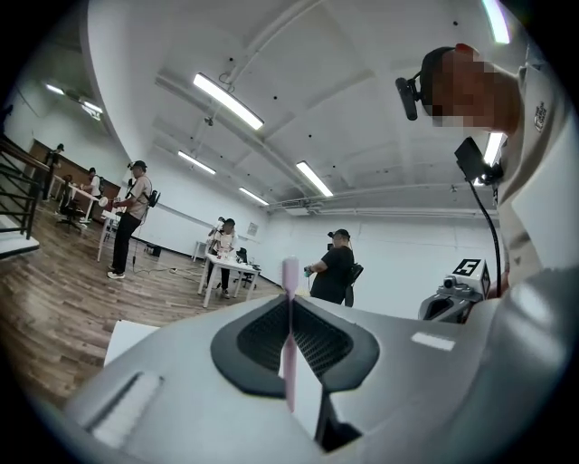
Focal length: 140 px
Query: Give me the depth of the spot at pixel [351, 183].
A. 234 cm B. 369 cm
Result: B
Query: Let me know the depth of the spot at pixel [308, 152].
A. 586 cm B. 167 cm C. 89 cm D. 313 cm
Result: D
Query: What's the camera's distance to the spot at pixel [208, 163]?
A. 716 cm B. 387 cm
Result: B
Query: How far away from the viewer does the spot at pixel [223, 203] sit?
A. 526 cm B. 820 cm C. 337 cm D. 1280 cm
Result: A
Query: distance from camera to the spot at pixel [346, 201]?
A. 975 cm B. 270 cm C. 414 cm D. 636 cm
Result: C
Query: Not the pixel distance, the real one: how far is the spot at pixel [208, 163] from the spot at pixel [308, 152]?
A. 206 cm B. 324 cm
Result: B
Query: Where along the depth axis is the spot at pixel [302, 274], counting from the camera?
A. 447 cm B. 896 cm
Result: A
